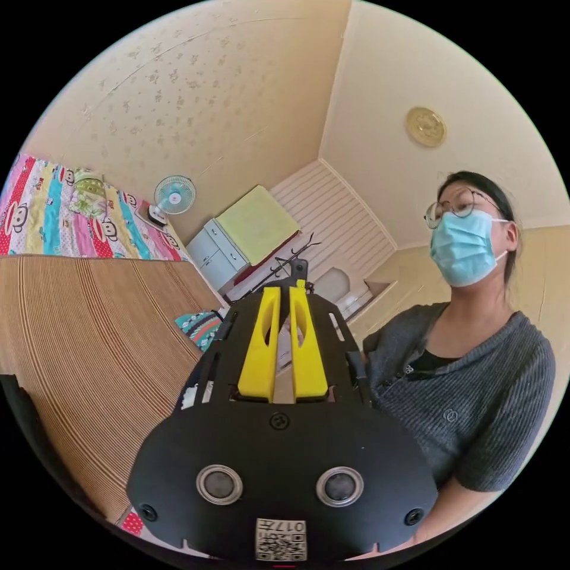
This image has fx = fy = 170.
Along the viewing direction, how far away is the surface at (249, 178)? In m, please.
around 1.86 m
Less than 4 m from the camera: is that where the surface at (228, 287) is? Reply YES or NO.
YES
For my depth test, please say which of the surface at (367, 221) and the surface at (287, 231) is the farther object.
the surface at (367, 221)
Distance, the surface at (238, 265) to the surface at (180, 226)? In m, please.
around 0.90 m
the depth at the surface at (180, 226)? In m, please.
around 1.74 m
Distance of the surface at (255, 234) from the lens? In m, please.
around 2.18 m
What's the distance from my viewpoint to the surface at (238, 265)? In m, please.
around 2.10 m
